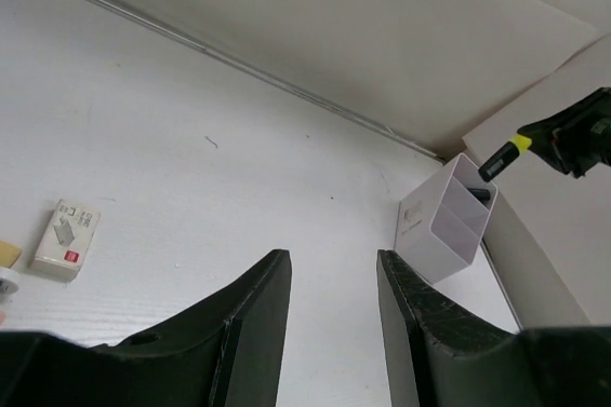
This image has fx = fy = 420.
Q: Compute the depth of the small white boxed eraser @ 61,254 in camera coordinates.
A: approximately 303 mm
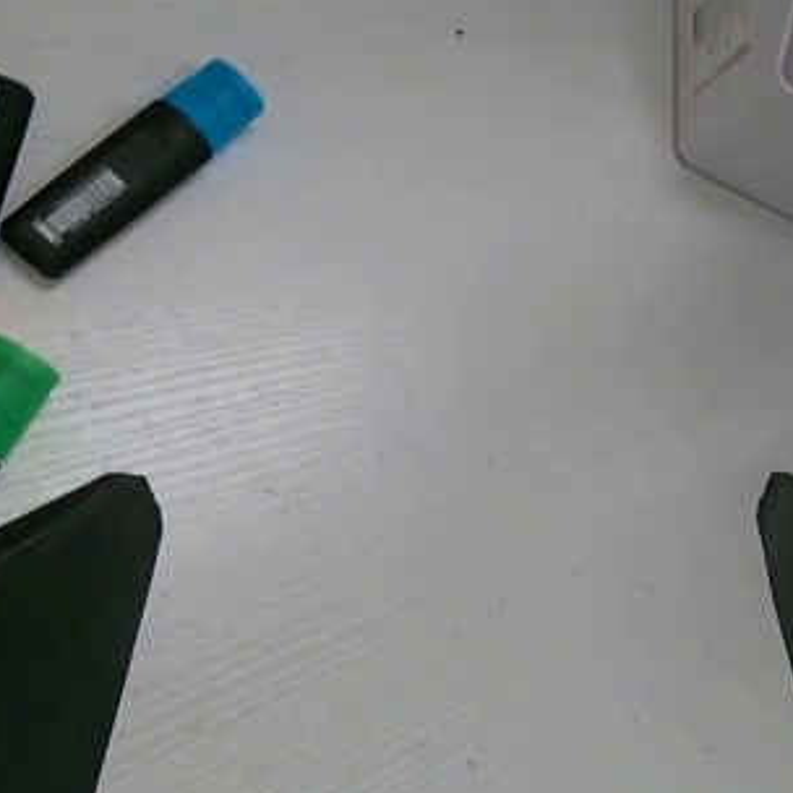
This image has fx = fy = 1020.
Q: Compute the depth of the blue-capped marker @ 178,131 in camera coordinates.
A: approximately 345 mm
